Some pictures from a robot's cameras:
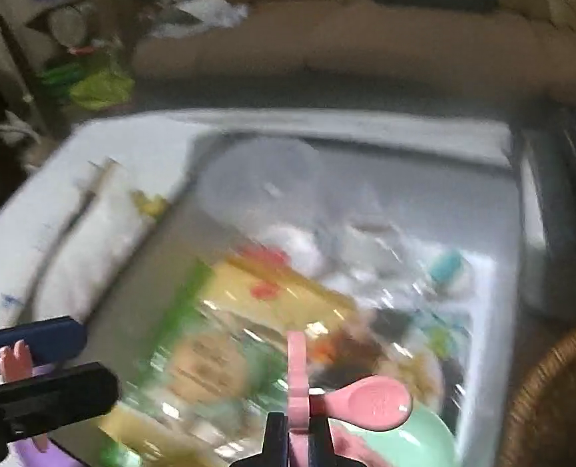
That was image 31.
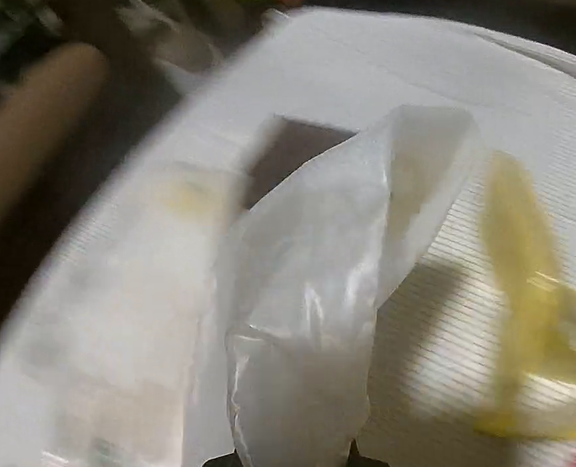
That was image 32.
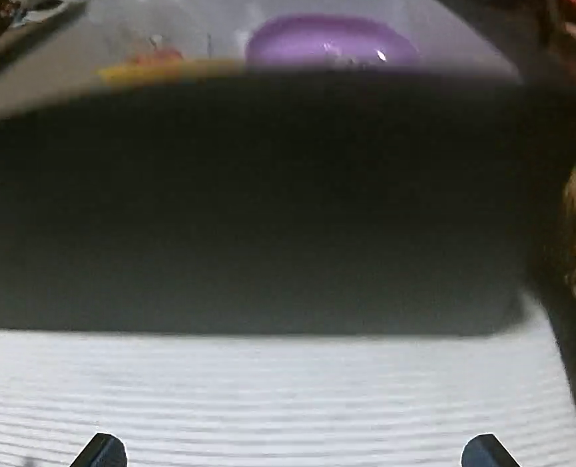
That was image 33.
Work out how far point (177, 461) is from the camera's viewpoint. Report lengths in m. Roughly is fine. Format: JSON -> {"value_m": 0.14}
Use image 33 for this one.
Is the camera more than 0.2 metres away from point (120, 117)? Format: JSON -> {"value": false}
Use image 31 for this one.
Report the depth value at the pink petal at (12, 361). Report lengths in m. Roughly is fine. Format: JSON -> {"value_m": 0.13}
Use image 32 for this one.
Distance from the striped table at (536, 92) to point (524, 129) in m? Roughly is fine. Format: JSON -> {"value_m": 0.05}
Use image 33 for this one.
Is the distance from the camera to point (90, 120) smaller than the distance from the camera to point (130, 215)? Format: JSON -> {"value": true}
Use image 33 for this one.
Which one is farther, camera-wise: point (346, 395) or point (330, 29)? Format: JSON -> {"value": "point (330, 29)"}
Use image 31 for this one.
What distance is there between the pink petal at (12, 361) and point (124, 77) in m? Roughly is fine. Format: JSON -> {"value_m": 1.53}
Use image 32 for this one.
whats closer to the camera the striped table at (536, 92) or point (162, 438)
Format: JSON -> {"value": "point (162, 438)"}
